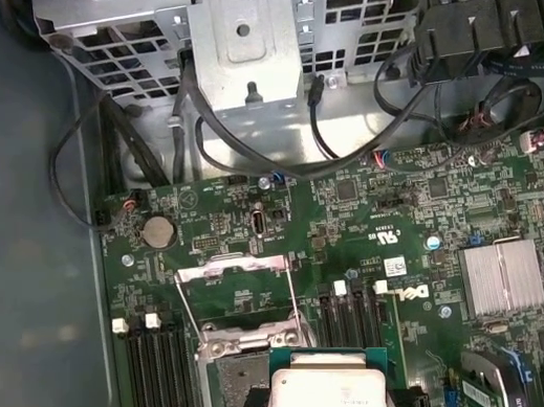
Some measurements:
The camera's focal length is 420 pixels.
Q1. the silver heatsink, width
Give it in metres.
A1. around 0.047 meters

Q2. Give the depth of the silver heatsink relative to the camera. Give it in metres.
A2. around 0.253 meters

